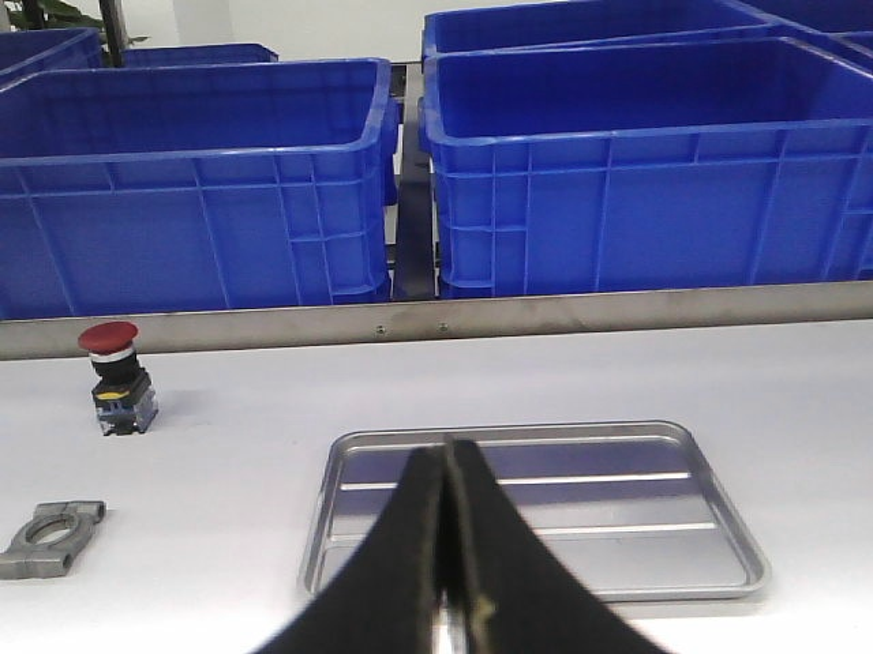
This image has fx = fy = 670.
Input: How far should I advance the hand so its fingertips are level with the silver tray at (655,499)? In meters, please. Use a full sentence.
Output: Along where the gripper points, the separation between its tips and the silver tray at (655,499) is 0.236 meters.
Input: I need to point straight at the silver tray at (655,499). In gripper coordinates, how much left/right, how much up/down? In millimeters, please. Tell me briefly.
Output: You'd move 126 millimeters to the right and 172 millimeters down.
